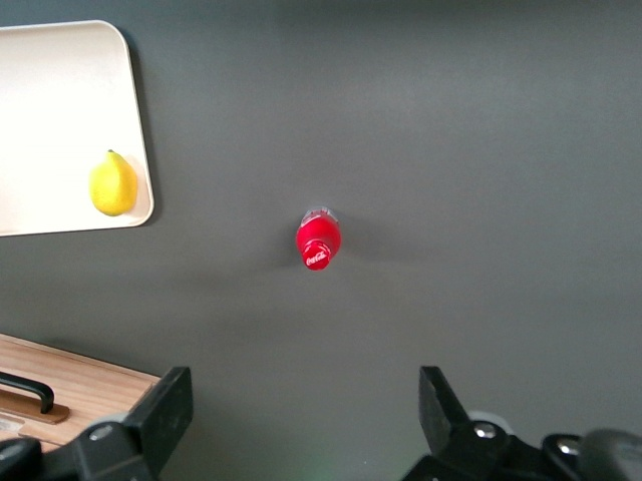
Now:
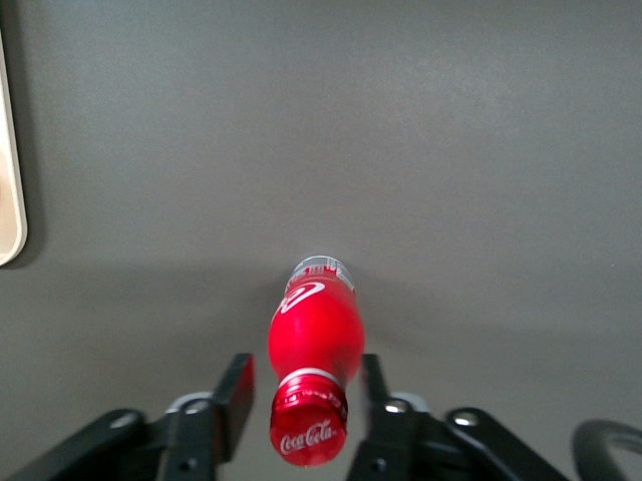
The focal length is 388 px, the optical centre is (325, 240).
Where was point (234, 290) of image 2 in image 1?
[270, 229]
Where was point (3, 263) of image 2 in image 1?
[143, 222]
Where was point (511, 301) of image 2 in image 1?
[427, 225]
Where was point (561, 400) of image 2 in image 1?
[462, 282]
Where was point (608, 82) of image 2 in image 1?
[470, 98]
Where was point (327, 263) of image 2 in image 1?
[322, 208]
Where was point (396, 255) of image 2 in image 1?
[360, 203]
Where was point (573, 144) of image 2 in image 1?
[454, 134]
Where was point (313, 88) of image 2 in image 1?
[307, 113]
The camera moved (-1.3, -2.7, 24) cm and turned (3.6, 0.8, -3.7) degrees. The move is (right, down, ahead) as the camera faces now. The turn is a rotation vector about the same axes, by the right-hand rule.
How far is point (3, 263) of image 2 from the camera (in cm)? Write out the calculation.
In image 1: (143, 222)
Lens distortion: small
Corrected for the turn = (143, 222) rotated by (-3.6, -0.8, 3.7) degrees = (137, 234)
Shift in x = 137 - 3 = 134 px
Pixels from centre = 137 - 325 = -188 px
Depth = (focal length × move right - pixels from centre × move ahead) / shift = (388 × (-1.3) - (-188) × 24) / 134 = (-504.4 - (-4512)) / 134 = 4007.6 / 134 = 29.9 cm
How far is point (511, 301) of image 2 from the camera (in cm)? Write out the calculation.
In image 1: (427, 225)
Lens distortion: small
Corrected for the turn = (427, 225) rotated by (-3.6, -0.8, 3.7) degrees = (421, 256)
Shift in x = 421 - 511 = -90 px
Pixels from centre = 421 - 325 = 96 px
Depth = (focal length × move right - pixels from centre × move ahead) / shift = (388 × (-1.3) - 96 × 24) / (-90) = (-504.4 - 2304) / (-90) = -2808.4 / (-90) = 31.2 cm
